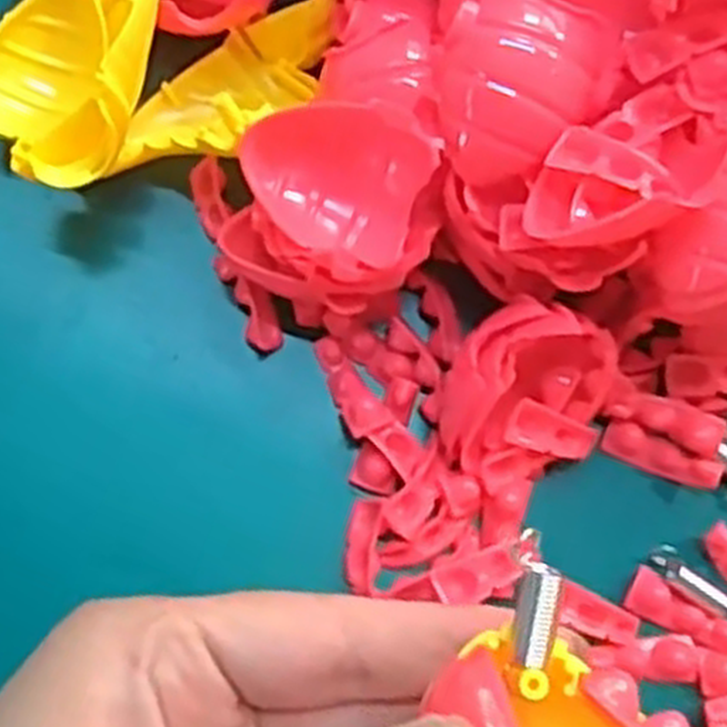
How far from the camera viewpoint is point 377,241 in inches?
10.27

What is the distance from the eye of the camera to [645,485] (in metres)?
0.289

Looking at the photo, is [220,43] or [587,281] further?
[220,43]

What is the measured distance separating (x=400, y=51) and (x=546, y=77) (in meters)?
0.040

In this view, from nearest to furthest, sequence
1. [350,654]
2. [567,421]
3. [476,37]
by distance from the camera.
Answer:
[350,654]
[476,37]
[567,421]

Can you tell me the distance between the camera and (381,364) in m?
0.285

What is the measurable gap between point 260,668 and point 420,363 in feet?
0.373

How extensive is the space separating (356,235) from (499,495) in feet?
0.246

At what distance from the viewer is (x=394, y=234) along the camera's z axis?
0.260 meters

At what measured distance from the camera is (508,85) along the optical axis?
0.248 m

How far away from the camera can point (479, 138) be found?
0.824 ft

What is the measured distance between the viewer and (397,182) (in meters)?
0.258

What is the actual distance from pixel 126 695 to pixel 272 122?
138mm

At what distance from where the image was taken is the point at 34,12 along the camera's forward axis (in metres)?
0.279

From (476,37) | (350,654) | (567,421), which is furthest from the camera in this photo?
(567,421)

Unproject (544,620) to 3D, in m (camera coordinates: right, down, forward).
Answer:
(0.030, 0.042, 0.179)

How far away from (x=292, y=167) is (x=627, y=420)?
0.360 feet

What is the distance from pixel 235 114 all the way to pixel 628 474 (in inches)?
5.51

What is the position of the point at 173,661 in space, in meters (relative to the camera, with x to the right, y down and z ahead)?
(-0.033, 0.052, 0.182)

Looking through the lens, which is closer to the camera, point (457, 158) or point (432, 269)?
point (457, 158)

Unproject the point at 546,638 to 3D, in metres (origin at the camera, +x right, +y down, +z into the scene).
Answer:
(0.030, 0.045, 0.179)

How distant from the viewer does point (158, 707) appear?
178 millimetres
